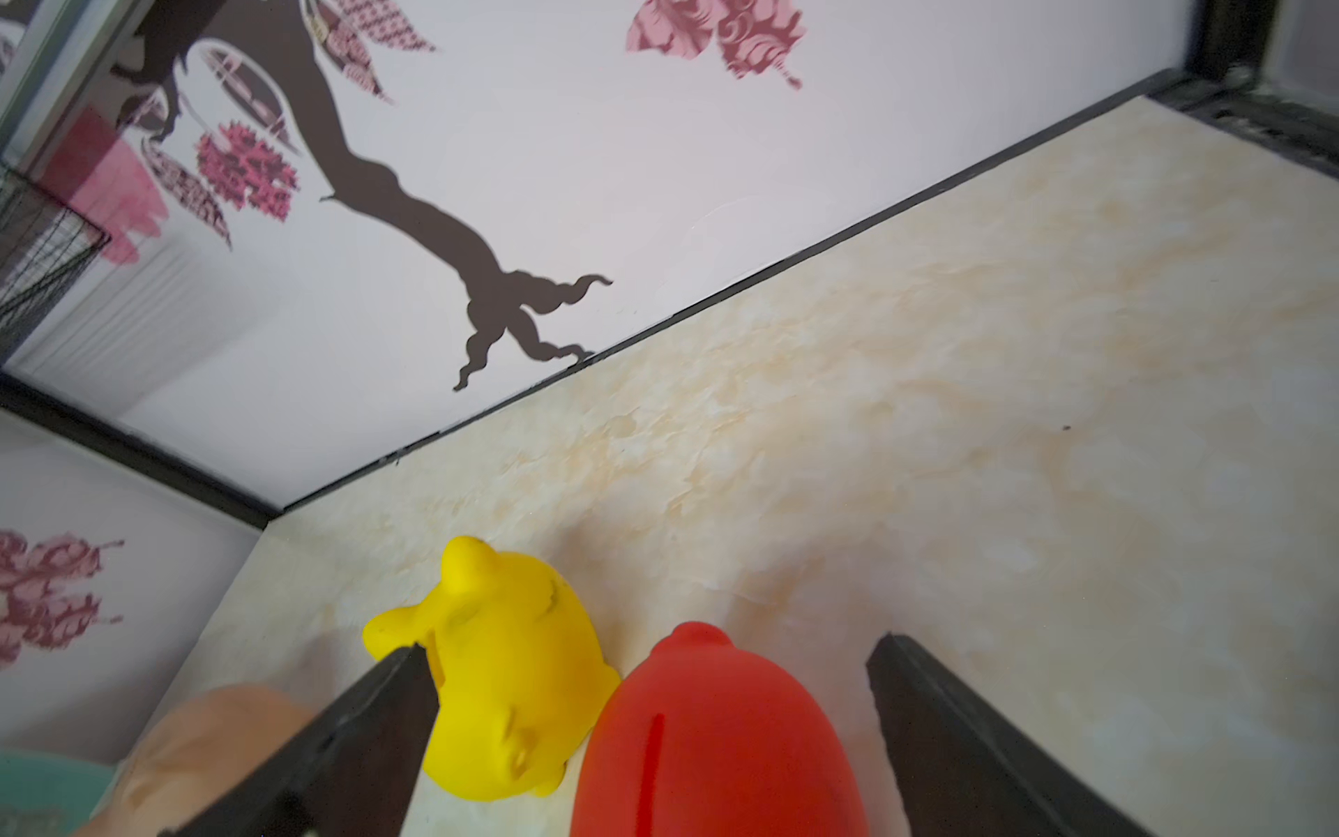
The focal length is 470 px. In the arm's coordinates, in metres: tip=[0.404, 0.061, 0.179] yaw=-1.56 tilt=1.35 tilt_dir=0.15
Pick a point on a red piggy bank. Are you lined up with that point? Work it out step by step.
Red piggy bank: at (717, 732)
Spot straight below the gripper: (791, 768)
Error right in the picture ~ -0.019 m
Error up in the picture ~ 0.008 m
Picture right, in the arm's axes = (cos(yaw), sin(yaw)) = (cos(-1.56), sin(-1.56)) = (0.011, -1.000)
Picture up, in the arm's axes = (-sin(yaw), cos(yaw)) = (1.000, 0.011)
Move = error right * picture right + error up * picture up = -0.019 * (0.011, -1.000) + 0.008 * (1.000, 0.011) = (0.008, 0.019) m
New position = tip + move = (0.404, 0.061) + (0.008, 0.019) = (0.412, 0.080) m
Distance to move = sqrt(0.008**2 + 0.019**2) = 0.021 m
Lined up (within 0.02 m)? 0.021 >= 0.02, so no
